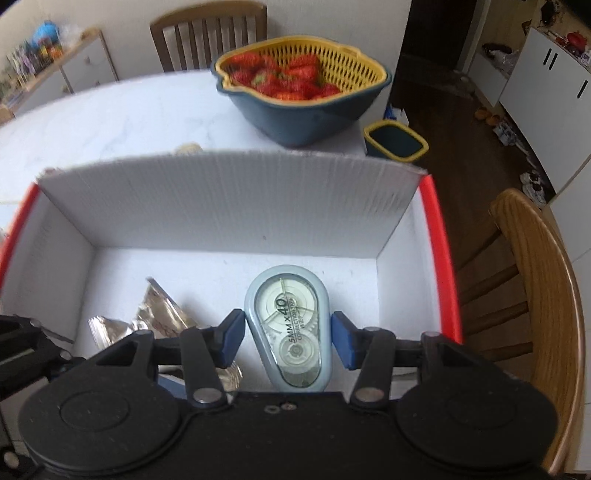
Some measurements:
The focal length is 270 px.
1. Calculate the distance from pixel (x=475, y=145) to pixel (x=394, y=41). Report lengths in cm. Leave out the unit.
105.8
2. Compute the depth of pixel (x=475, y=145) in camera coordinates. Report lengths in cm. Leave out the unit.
143.5
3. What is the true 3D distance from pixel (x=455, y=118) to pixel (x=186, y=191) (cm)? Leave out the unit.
210.4
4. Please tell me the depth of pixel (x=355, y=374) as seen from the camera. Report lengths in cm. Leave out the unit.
18.7
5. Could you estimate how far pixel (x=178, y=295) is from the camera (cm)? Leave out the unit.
21.4
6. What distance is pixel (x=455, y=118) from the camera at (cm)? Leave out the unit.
156.2
